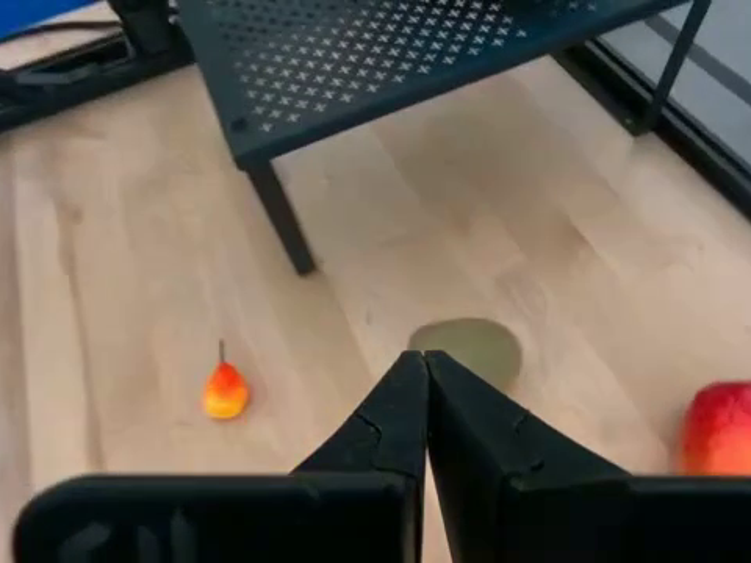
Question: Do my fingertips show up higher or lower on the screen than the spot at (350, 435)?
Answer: Higher

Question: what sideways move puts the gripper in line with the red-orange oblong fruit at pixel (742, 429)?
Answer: 179mm to the right

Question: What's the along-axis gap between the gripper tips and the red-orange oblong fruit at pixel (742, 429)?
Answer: Roughly 118mm

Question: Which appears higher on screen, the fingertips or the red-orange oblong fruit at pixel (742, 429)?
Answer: The fingertips

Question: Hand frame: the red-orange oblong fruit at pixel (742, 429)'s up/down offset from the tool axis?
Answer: 104mm down

